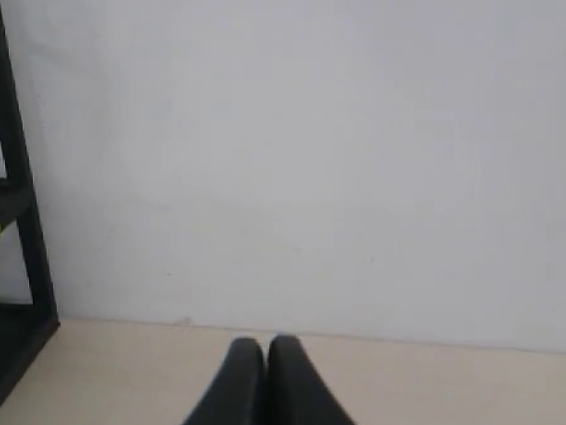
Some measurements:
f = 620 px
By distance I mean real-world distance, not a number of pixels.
The Euclidean distance from the spot at (x=497, y=261) to the spot at (x=468, y=356) measures 0.11 m.
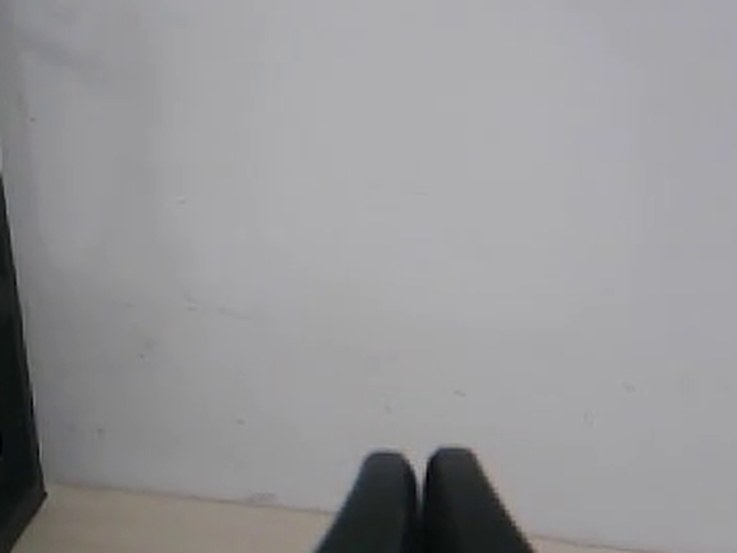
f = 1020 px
The Euclidean distance from the spot at (x=504, y=400) to the spot at (x=553, y=500) measures 0.08 m.
